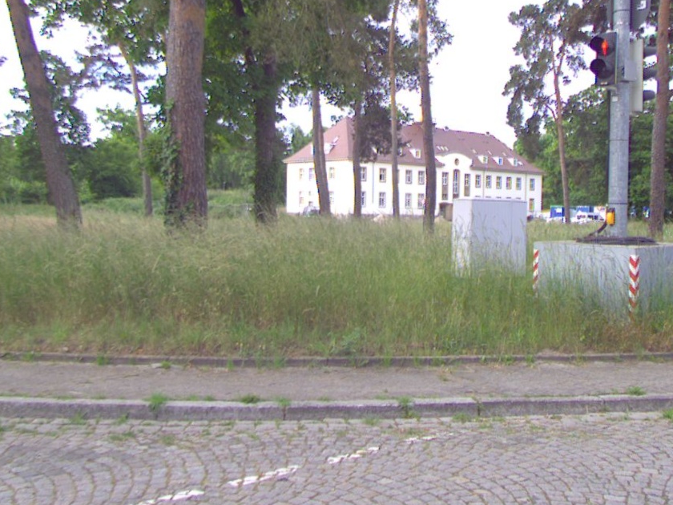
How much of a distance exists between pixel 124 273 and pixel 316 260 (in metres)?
2.06

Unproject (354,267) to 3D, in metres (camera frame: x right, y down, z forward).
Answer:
(0.20, 0.15, 8.77)

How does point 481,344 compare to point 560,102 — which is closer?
point 481,344

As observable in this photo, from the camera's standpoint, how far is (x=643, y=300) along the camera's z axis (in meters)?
8.42

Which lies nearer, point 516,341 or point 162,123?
point 516,341

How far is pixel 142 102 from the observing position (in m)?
18.4

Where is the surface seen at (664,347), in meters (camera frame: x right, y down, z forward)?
(3.41, 0.95, 8.21)

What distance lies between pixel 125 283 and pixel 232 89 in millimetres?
11169

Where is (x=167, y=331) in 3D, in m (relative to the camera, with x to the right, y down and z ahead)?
(-1.67, 0.74, 7.95)

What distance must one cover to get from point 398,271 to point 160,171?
5.15m

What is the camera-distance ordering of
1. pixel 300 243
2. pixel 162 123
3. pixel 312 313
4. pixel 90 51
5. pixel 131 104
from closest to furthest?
pixel 312 313
pixel 300 243
pixel 162 123
pixel 131 104
pixel 90 51

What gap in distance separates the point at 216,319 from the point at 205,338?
0.36 meters

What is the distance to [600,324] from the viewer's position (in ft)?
27.1

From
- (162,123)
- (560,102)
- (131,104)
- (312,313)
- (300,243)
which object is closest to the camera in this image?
(312,313)

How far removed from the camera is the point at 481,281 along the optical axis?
899cm

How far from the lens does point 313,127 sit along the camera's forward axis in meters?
49.0

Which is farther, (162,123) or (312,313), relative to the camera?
(162,123)

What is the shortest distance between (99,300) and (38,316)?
0.64m

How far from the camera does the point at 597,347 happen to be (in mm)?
8105

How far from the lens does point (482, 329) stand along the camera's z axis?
322 inches

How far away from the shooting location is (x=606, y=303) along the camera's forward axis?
27.2ft

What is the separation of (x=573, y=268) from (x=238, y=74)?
12027 mm

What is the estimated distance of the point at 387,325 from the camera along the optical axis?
8106mm
